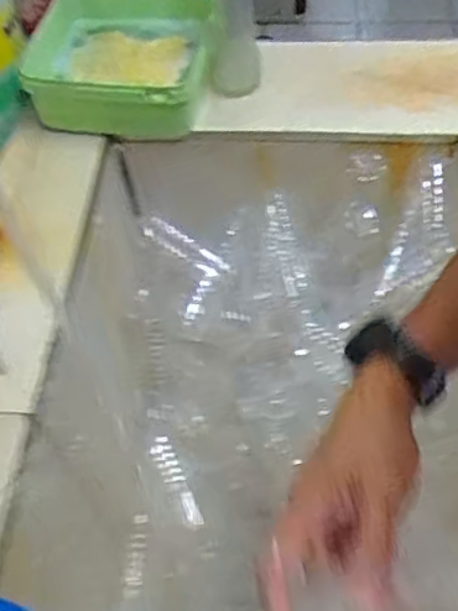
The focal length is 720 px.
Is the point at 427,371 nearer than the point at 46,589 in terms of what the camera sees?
Yes

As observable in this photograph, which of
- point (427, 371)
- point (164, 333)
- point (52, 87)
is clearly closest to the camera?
point (427, 371)

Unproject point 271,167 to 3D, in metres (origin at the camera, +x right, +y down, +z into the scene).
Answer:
(0.048, -0.156, 0.799)

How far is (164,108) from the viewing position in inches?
29.73

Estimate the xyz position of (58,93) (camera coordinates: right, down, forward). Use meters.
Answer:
(-0.178, -0.222, 0.739)

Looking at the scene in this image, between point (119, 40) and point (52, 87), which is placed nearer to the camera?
point (52, 87)

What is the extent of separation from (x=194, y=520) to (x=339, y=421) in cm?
43.1

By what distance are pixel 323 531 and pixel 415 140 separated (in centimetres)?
49.2

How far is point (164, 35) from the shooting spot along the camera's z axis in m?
0.845

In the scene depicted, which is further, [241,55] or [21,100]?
[241,55]

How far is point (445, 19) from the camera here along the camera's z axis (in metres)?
2.306

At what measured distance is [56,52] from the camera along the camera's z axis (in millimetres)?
854

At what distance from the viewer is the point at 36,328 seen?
65.8 centimetres

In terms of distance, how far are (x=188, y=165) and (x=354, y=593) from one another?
493 millimetres

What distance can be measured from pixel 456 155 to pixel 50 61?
0.489 m

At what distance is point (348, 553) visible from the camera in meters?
0.432

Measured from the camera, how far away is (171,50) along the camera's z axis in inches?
33.31

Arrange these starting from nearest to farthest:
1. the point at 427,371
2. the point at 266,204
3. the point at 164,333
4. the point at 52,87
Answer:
the point at 427,371
the point at 52,87
the point at 266,204
the point at 164,333

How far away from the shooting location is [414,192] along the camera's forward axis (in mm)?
772

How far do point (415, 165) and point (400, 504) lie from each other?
438 millimetres

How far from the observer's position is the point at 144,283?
87.9 cm

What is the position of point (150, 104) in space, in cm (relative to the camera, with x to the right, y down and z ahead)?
(-8.3, -21.3, 74.8)

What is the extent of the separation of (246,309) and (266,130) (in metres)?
0.213
